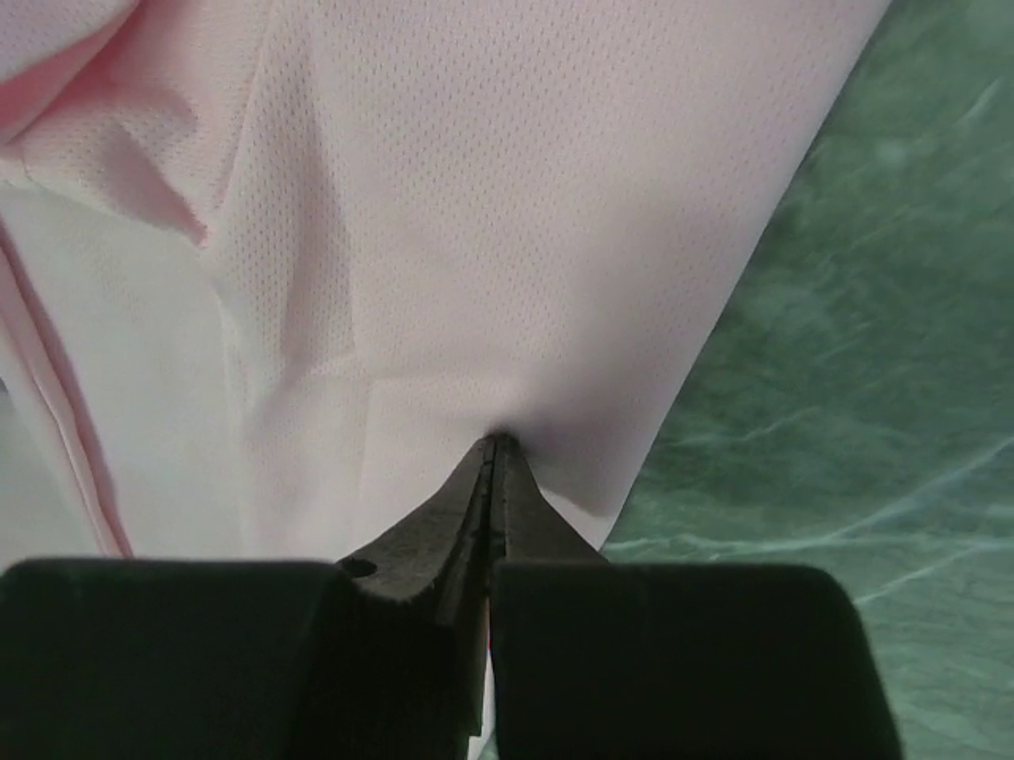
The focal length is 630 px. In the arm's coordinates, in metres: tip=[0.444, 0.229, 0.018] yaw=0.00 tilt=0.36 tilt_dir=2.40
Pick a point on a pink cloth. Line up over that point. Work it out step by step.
Pink cloth: pixel (523, 208)
Spot straight below the gripper: (497, 453)
Error right in the picture ≈ 0.007 m
Error up in the picture ≈ 0.063 m
Picture right, in the arm's axes = (cos(yaw), sin(yaw)) = (cos(0.00), sin(0.00)) = (1.000, 0.000)
Picture up, in the arm's axes = (-sin(yaw), cos(yaw)) = (0.000, 1.000)
Move = error right * picture right + error up * picture up = 0.007 * (1.000, 0.000) + 0.063 * (0.000, 1.000) = (0.007, 0.063) m
Target = tip + move = (0.444, 0.229) + (0.007, 0.063) = (0.451, 0.292) m
Distance to move = sqrt(0.007^2 + 0.063^2) = 0.063 m
Lined up before moving (within 0.02 m)? 0.063 >= 0.02, so no
